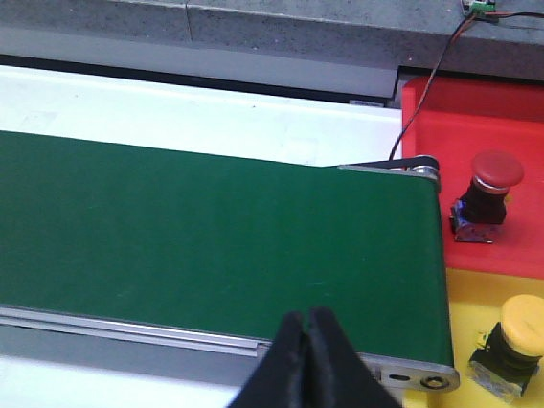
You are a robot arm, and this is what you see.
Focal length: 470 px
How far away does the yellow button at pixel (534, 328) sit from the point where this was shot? Approx. 268 mm
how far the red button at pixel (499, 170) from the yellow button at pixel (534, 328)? Approx. 131 mm
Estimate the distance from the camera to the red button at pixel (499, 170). Approx. 354 mm
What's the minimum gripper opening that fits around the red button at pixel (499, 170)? Approx. 37 mm
